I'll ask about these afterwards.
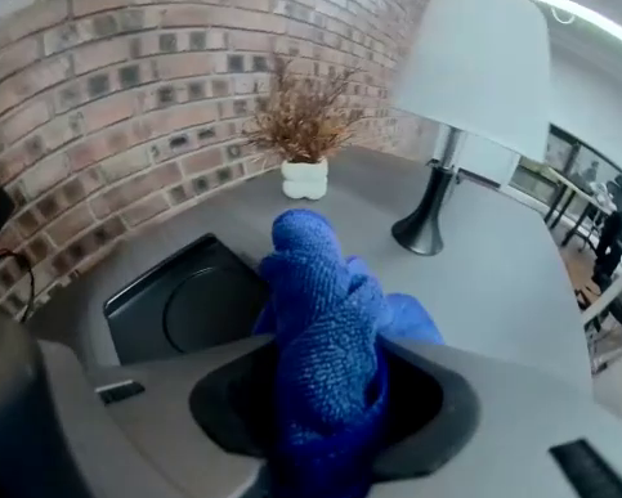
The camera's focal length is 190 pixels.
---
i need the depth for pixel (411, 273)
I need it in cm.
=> 26.2
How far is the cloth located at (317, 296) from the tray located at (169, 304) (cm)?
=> 14.9
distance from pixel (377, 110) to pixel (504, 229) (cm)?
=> 98.8
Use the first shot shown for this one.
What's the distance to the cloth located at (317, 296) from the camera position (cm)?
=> 7.3
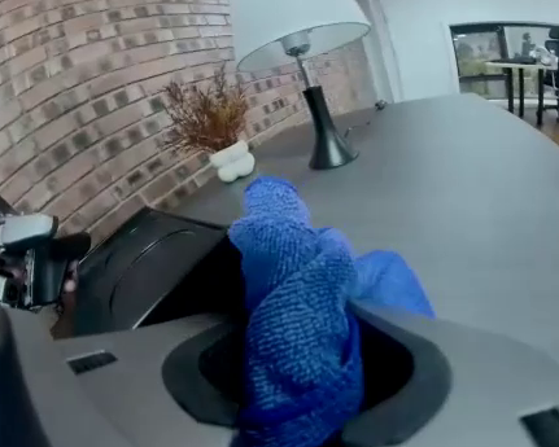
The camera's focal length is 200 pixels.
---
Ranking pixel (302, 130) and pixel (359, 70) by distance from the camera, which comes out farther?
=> pixel (359, 70)
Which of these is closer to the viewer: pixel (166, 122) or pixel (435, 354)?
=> pixel (435, 354)
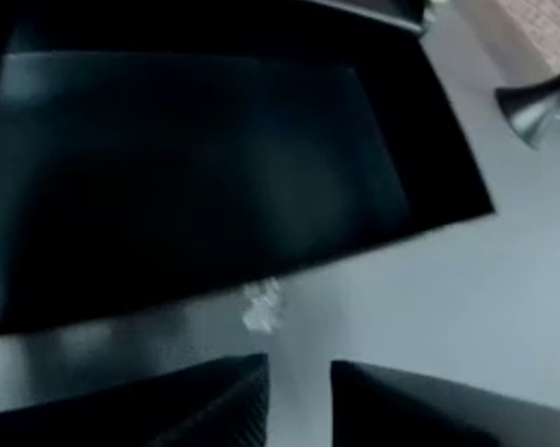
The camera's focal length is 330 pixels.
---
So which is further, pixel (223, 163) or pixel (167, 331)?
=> pixel (223, 163)
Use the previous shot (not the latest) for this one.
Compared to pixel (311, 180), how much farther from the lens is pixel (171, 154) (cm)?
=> 29.6
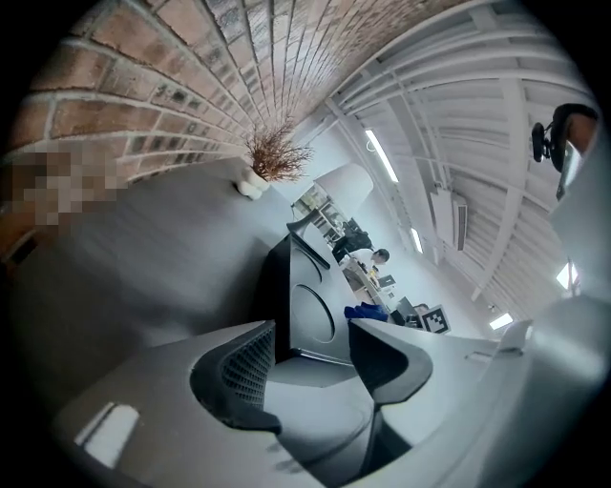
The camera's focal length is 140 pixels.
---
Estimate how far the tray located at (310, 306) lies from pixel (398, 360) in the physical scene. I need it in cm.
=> 13.4
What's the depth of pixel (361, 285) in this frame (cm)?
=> 208.9
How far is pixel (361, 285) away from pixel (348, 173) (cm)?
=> 195.2
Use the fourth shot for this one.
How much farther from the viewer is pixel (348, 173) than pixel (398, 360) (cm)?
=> 41.7
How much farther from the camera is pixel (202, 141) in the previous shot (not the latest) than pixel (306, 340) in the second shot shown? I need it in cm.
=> 7.7
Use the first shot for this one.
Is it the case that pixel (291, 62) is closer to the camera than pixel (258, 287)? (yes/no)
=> no
